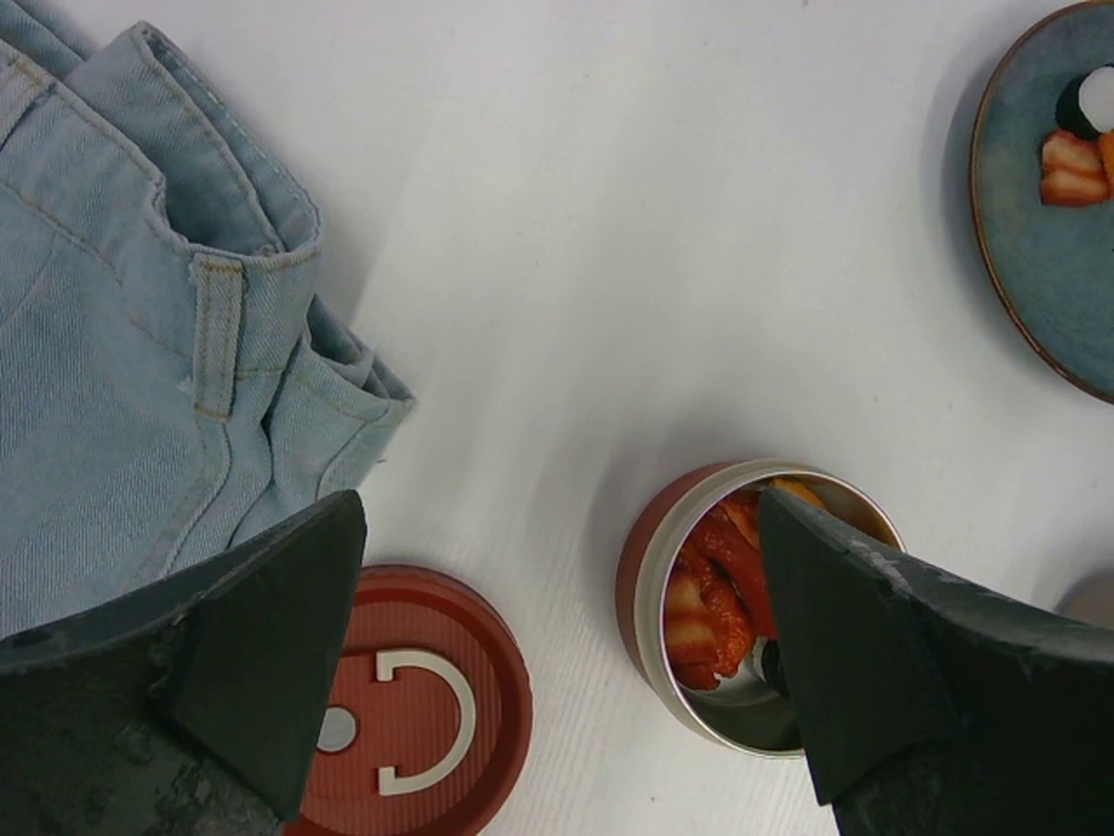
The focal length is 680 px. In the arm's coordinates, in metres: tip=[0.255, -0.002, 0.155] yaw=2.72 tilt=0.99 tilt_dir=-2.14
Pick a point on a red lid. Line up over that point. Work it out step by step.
Red lid: pixel (423, 741)
Where the gripper would land: (488, 492)
Offset right in the picture: about -0.025 m
Offset up in the picture: about -0.095 m
Picture right, in the arm's axes = (cos(yaw), sin(yaw)) = (cos(2.72), sin(2.72)) = (-0.912, 0.409)
Picture up, in the arm's axes = (-sin(yaw), cos(yaw)) = (-0.409, -0.912)
Move = offset right * picture right + offset up * picture up = -0.025 * (-0.912, 0.409) + (-0.095) * (-0.409, -0.912) = (0.062, 0.076) m
New position = tip + move = (0.255, -0.002) + (0.062, 0.076) = (0.317, 0.074) m
Length of the move = sqrt(0.062^2 + 0.076^2) = 0.098 m
Lined up before moving (within 0.02 m)? 0.098 >= 0.02, so no
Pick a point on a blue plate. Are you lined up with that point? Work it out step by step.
Blue plate: pixel (1050, 253)
Where the gripper would land: (488, 492)
Offset right in the picture: about 0.291 m
Offset up in the picture: about 0.122 m
Picture right, in the arm's axes = (cos(yaw), sin(yaw)) = (cos(2.72), sin(2.72)) = (-0.912, 0.409)
Picture up, in the arm's axes = (-sin(yaw), cos(yaw)) = (-0.409, -0.912)
Move = offset right * picture right + offset up * picture up = 0.291 * (-0.912, 0.409) + 0.122 * (-0.409, -0.912) = (-0.315, 0.008) m
New position = tip + move = (0.255, -0.002) + (-0.315, 0.008) = (-0.060, 0.006) m
Length of the move = sqrt((-0.315)^2 + 0.008^2) = 0.315 m
Lined up (within 0.02 m)? 0.315 >= 0.02, so no
